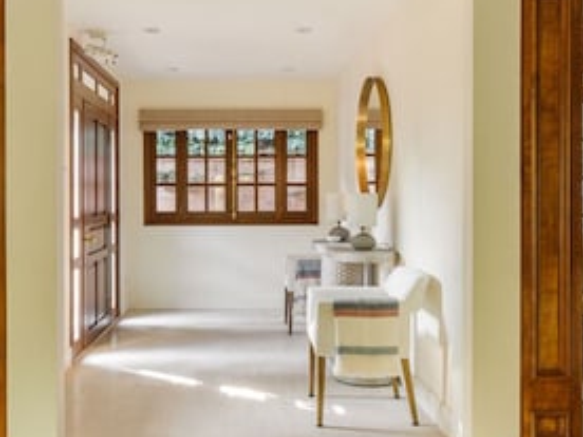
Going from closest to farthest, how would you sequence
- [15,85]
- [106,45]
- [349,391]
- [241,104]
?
[15,85] → [349,391] → [106,45] → [241,104]

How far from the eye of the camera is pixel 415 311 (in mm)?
3674

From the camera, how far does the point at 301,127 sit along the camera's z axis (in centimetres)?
707

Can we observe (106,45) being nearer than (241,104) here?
Yes

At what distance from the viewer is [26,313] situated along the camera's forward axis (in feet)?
9.15

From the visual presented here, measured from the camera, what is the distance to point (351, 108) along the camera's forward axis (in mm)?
6228

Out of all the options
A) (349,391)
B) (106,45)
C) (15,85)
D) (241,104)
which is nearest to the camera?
(15,85)

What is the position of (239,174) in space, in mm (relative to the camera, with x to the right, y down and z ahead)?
(-579, -493, 7220)

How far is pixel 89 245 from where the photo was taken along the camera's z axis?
5.70 metres

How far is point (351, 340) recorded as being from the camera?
3580 millimetres

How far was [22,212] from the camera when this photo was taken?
2.77m

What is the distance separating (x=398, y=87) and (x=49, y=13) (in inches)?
97.2

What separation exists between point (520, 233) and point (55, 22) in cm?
220

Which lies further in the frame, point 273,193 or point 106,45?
point 273,193

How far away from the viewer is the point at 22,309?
9.16 ft

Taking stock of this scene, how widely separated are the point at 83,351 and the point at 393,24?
341 cm

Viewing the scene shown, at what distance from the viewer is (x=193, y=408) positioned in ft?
12.8

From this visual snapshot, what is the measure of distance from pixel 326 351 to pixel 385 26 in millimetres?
2454

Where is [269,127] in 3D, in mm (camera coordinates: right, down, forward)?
(-250, -977, 7050)

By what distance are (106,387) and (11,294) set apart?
1.69 meters

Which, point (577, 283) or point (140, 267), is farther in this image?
point (140, 267)

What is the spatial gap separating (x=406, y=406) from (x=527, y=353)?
1.24 metres

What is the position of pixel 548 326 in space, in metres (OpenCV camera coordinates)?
(1.10, 0.46, 2.97)
